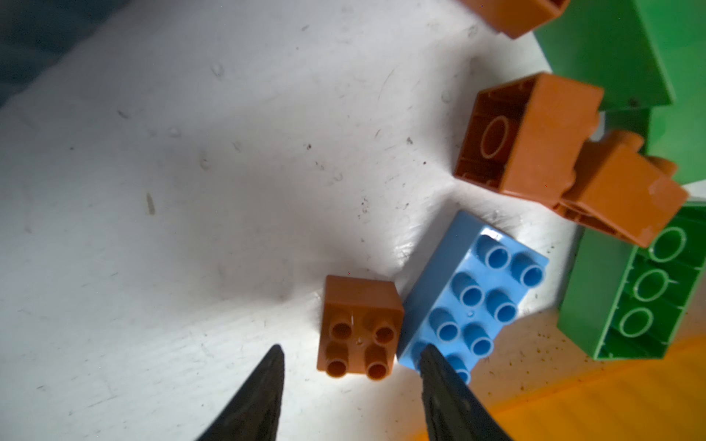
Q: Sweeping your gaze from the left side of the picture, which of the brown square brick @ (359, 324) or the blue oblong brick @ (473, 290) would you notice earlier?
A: the brown square brick
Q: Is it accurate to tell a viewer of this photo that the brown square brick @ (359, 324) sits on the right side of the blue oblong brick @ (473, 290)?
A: no
